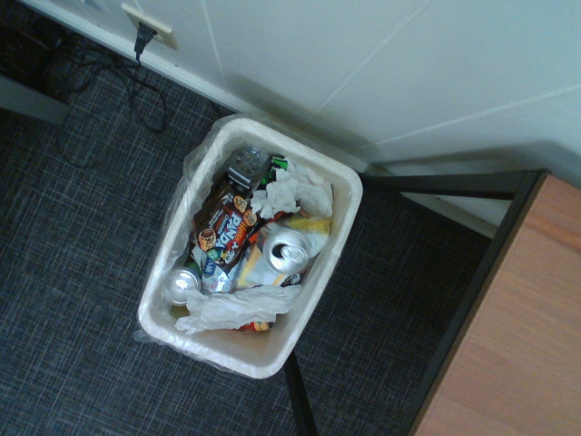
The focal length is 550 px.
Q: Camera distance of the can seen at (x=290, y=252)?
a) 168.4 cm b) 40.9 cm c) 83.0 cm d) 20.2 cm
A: c) 83.0 cm
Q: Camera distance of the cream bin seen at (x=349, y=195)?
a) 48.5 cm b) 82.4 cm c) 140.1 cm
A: b) 82.4 cm
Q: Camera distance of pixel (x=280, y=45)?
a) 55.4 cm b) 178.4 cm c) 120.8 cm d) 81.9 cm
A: a) 55.4 cm
